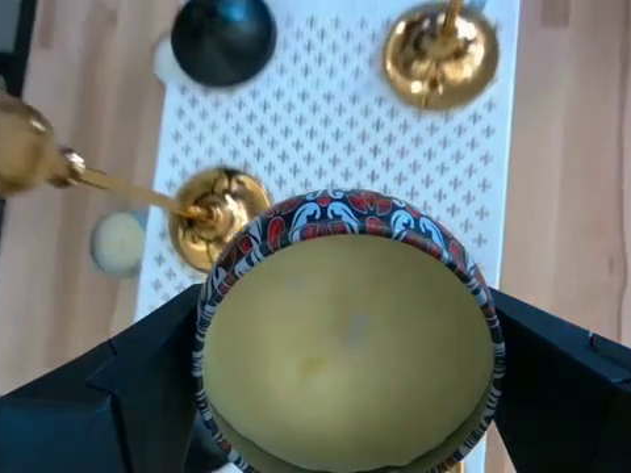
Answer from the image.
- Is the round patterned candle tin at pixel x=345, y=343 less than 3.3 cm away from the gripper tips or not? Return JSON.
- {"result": true}
